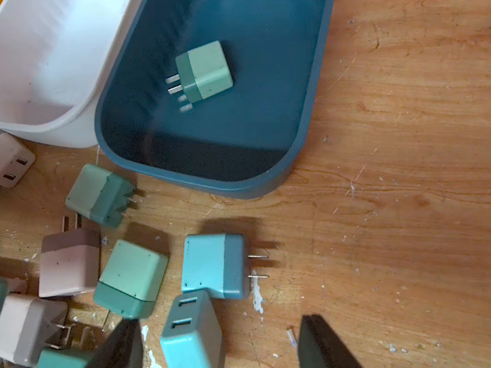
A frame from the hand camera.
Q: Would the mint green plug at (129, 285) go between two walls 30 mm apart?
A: nope
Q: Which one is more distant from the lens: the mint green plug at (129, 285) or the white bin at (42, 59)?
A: white bin
